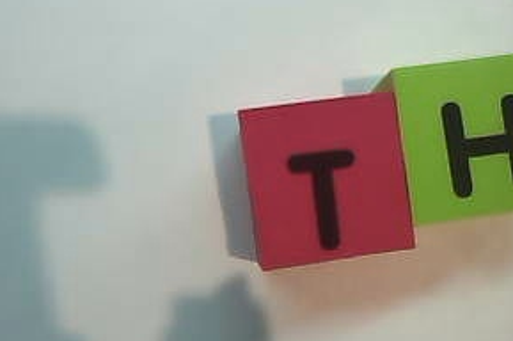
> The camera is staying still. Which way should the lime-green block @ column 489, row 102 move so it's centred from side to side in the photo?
Left
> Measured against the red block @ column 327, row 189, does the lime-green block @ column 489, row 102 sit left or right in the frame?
Right
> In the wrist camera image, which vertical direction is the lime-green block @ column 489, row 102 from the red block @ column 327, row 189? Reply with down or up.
Up
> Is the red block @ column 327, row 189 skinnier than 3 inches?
Yes
